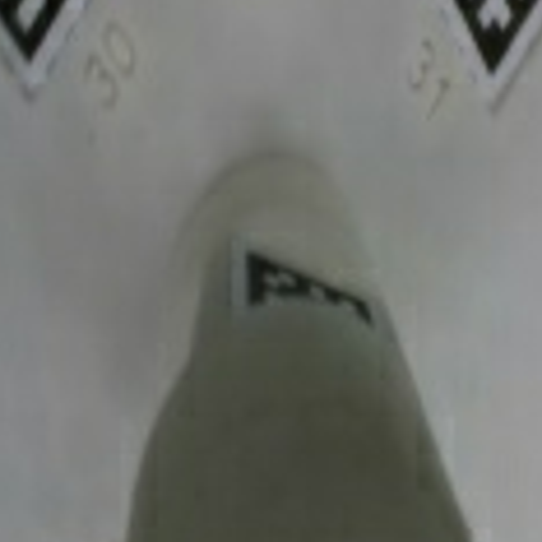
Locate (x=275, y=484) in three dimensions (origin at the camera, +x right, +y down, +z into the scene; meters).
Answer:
(0.000, 0.011, 0.065)

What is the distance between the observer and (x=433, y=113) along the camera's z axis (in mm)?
148

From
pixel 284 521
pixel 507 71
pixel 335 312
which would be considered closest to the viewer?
pixel 284 521

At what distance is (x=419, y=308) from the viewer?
15.4 cm

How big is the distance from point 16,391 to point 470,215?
95mm

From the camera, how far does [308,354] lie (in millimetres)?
82

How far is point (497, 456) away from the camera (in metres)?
0.161

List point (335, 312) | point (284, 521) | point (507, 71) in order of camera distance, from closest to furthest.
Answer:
point (284, 521) → point (335, 312) → point (507, 71)

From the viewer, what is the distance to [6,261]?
0.486ft

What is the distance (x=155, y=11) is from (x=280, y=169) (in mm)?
29

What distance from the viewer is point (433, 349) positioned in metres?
0.156

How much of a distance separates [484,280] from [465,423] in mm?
19

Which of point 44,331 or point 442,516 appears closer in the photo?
point 442,516

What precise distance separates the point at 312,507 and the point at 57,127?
9.7 centimetres

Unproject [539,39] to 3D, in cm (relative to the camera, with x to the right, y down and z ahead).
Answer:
(5.5, -2.7, 14.6)

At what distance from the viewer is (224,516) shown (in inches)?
2.56

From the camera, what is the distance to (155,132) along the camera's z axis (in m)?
0.146

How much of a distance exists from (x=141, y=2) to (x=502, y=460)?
9.5 cm

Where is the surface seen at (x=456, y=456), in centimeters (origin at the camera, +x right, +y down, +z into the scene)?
(4.1, 2.3, 16.0)

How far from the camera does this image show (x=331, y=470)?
0.066 m

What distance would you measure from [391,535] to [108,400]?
4.05 inches

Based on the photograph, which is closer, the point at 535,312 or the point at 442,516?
the point at 442,516

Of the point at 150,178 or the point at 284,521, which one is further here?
the point at 150,178
